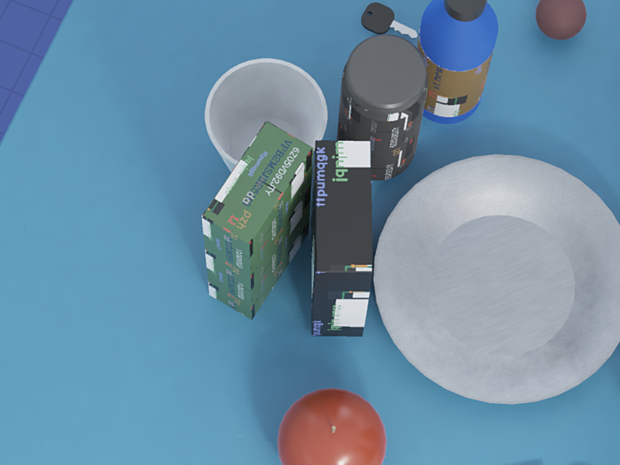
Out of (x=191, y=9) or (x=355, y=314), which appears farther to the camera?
(x=191, y=9)

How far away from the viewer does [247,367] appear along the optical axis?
4.922ft

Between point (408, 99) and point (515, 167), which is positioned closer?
point (408, 99)

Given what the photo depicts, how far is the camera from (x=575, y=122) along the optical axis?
156.8 centimetres

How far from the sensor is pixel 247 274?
1.408 meters

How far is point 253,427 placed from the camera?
1486 millimetres

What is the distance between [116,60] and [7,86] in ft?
3.144

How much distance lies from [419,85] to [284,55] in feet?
0.642

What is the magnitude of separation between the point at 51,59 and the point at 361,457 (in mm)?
412

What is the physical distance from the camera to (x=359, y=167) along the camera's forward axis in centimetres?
138.2

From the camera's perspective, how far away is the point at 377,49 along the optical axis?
1.424m

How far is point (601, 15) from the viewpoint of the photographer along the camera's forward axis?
62.93 inches

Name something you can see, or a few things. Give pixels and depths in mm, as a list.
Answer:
- jar (384, 101): 1412 mm

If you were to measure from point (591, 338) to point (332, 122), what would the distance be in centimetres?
26.2

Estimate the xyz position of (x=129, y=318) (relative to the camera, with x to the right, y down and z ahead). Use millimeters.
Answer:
(-136, 64, 1511)

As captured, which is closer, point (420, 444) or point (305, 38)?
point (420, 444)

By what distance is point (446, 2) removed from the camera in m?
1.412

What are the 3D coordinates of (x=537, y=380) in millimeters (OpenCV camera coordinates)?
(168, 109, 1484)
